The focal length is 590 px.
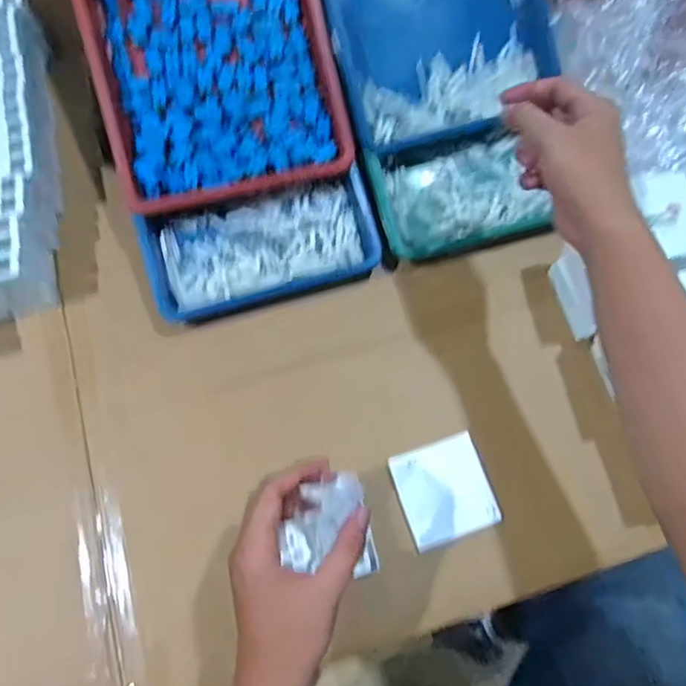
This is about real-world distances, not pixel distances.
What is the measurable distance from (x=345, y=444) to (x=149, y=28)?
471mm

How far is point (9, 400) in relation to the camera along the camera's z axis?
601 millimetres

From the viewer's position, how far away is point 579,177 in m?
0.418

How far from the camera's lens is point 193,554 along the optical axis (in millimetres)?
571

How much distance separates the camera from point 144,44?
0.598 m

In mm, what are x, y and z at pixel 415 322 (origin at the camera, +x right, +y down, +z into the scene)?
(77, -23, 623)

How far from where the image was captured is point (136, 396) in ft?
1.954

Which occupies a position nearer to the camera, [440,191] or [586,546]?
[586,546]

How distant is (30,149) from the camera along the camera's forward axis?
59.0 centimetres

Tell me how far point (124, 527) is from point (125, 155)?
360mm

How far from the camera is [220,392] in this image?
612 millimetres

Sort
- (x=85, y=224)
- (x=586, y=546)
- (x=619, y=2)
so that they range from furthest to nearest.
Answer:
1. (x=619, y=2)
2. (x=85, y=224)
3. (x=586, y=546)

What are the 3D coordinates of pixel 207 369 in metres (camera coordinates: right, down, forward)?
(-0.140, 0.027, 0.616)

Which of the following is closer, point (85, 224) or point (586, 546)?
point (586, 546)

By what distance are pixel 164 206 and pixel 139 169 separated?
0.044 meters

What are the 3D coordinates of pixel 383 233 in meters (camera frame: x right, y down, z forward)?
(0.044, -0.119, 0.636)

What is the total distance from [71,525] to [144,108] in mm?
415

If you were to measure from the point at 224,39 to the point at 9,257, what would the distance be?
30.6 cm

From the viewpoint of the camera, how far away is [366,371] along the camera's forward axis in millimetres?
629

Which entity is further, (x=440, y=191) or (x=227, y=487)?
(x=440, y=191)

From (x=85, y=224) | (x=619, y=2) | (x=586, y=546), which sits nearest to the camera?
(x=586, y=546)

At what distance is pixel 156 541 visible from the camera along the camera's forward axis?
56.7 cm

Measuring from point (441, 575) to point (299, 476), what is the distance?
221 mm
